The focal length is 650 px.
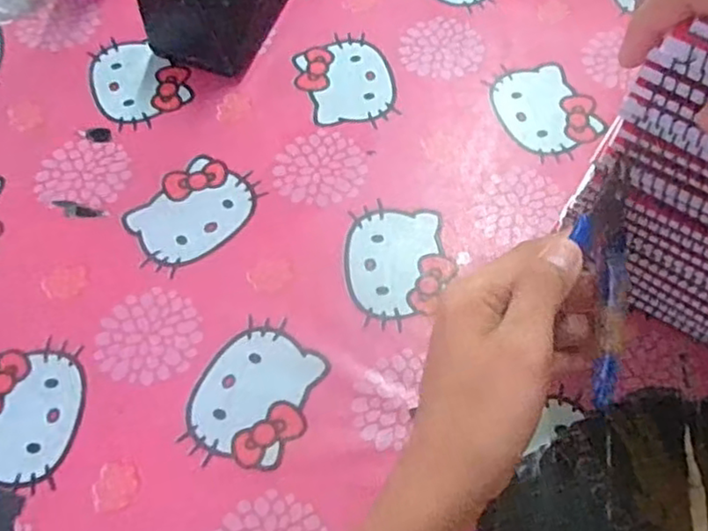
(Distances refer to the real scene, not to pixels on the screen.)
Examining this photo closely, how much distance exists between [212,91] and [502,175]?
23.9 centimetres

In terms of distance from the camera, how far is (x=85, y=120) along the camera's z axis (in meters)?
0.525

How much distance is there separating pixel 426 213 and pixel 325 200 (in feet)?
0.242

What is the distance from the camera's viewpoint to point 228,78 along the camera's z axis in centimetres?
52.6

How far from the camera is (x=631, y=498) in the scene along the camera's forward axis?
0.391 m

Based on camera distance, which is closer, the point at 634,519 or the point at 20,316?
the point at 634,519

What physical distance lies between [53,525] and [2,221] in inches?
8.43

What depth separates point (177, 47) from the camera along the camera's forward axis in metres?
0.504

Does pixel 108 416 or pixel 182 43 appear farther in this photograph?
pixel 182 43

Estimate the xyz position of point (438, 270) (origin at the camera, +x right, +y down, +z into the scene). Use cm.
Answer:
(5.9, 0.3, 45.2)

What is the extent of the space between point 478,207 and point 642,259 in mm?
126

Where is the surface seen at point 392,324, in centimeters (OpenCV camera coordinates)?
(2.7, 3.9, 44.2)

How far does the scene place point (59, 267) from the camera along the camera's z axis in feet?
1.571

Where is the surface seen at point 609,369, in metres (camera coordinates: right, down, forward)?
(0.128, 0.052, 0.323)

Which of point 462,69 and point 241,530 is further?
point 462,69

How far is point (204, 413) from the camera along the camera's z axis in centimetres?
43.3

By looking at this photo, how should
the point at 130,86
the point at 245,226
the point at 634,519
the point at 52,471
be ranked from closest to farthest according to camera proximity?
the point at 634,519 < the point at 52,471 < the point at 245,226 < the point at 130,86

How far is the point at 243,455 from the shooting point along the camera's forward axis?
1.383 ft

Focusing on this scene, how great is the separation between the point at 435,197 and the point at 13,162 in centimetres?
31.9

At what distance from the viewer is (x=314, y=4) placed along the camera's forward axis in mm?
549

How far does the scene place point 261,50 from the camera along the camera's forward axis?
1.755ft

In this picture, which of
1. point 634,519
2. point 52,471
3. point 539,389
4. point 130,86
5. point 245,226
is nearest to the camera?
point 539,389

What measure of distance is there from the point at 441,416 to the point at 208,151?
1.000 ft
